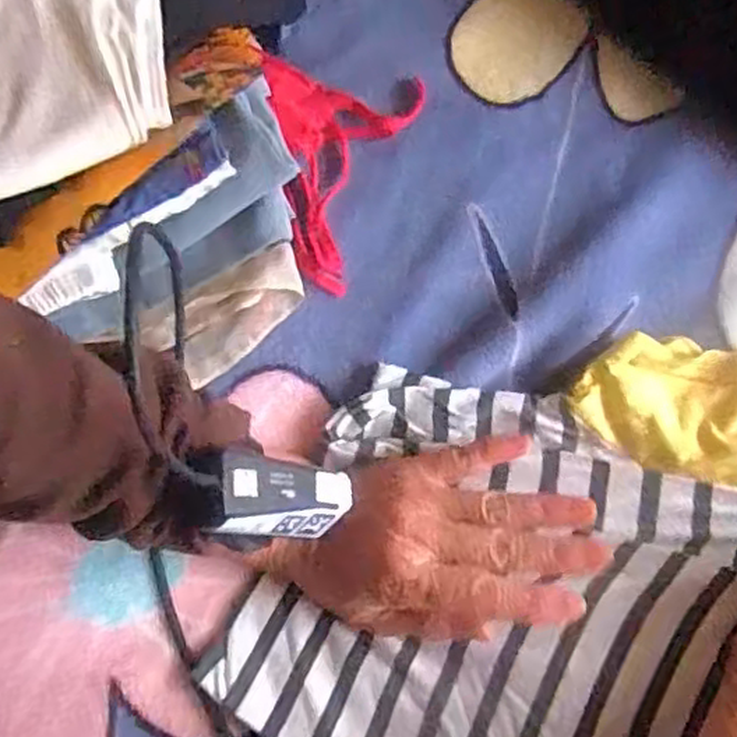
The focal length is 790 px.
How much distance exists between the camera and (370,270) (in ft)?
1.376

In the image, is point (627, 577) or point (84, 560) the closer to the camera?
point (627, 577)

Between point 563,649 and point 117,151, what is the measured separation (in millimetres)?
305

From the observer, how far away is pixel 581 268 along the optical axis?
1.309 feet

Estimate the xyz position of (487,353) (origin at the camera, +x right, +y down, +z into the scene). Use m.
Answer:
(0.062, -0.008, 0.407)

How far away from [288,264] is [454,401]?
109 mm

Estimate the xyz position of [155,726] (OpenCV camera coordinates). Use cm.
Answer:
(-9.7, 16.6, 38.7)

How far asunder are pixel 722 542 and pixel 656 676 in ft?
0.234

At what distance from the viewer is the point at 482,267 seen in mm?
409

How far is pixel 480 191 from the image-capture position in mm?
407

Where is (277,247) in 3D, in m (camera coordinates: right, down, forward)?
(-0.045, -0.061, 0.405)

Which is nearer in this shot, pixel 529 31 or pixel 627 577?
pixel 627 577

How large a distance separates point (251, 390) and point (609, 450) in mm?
187

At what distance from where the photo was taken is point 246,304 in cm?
40.4

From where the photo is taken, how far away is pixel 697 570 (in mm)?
375

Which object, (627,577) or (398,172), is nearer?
(627,577)

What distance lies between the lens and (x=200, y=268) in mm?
406

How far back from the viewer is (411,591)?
365 millimetres

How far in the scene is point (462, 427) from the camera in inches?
16.09

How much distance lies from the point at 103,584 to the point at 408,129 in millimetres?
277

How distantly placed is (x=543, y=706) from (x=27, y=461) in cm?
24.7
